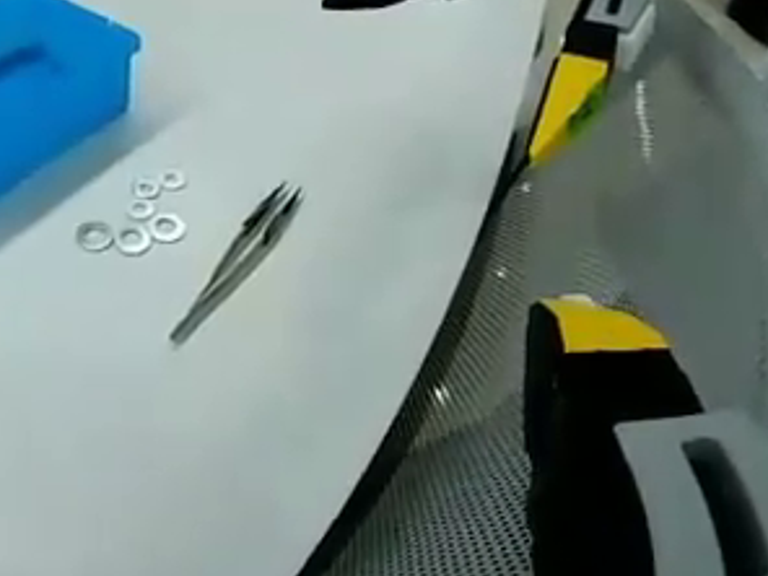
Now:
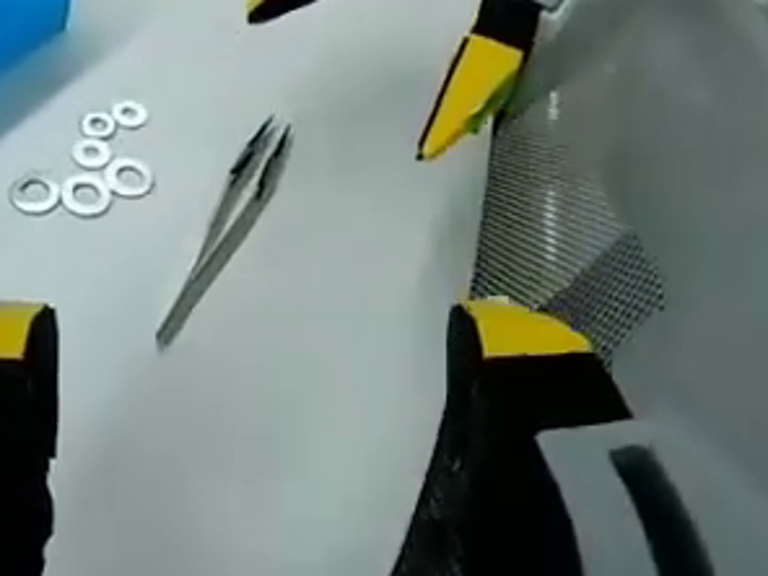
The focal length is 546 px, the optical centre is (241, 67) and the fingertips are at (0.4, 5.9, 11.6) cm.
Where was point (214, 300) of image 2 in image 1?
[220, 321]
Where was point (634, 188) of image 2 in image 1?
[622, 229]
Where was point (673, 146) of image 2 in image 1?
[655, 195]
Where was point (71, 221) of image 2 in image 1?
[120, 259]
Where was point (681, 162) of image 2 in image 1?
[660, 209]
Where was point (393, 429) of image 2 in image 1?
[348, 431]
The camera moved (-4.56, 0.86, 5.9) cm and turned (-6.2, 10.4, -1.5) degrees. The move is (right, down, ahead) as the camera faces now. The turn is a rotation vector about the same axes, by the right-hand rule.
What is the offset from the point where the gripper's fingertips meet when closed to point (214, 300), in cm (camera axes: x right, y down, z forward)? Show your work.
Match in image 1: (220, 321)
Lens distortion: large, but it has little effect on this depth
Corrected for the turn = (220, 321) rotated by (6.2, -10.4, 1.5) degrees = (116, 255)
Disparity in x = 116 - 214 = -98 px
Pixels from centre = 116 - 241 = -125 px
Depth = (focal length · move right - pixels from centre · move ahead) / disparity = (546 · (-4.56) - (-125) · 5.9) / (-98) = (-2489.76 - (-737.5)) / (-98) = -1752.26 / (-98) = 17.9 cm
Right of the camera ≈ -0.9 cm
Down from the camera ≈ 8.2 cm
Offset = (right, down, depth) - fingertips = (-0.9, 8.2, 17.9) - (0.4, 5.9, 11.6) = (-1.3, 2.3, 6.3) cm
Between the fingers? no
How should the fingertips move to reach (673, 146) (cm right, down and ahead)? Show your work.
Match in image 1: (655, 195)
Lens distortion: too large to triangulate
Depth by eye ≈ 21.7 cm
Right of the camera ≈ 22.5 cm
Down from the camera ≈ 4.2 cm
Offset = (right, down, depth) - fingertips = (22.5, 4.2, 21.7) - (0.4, 5.9, 11.6) = (22.1, -1.7, 10.1) cm
Between the fingers? no
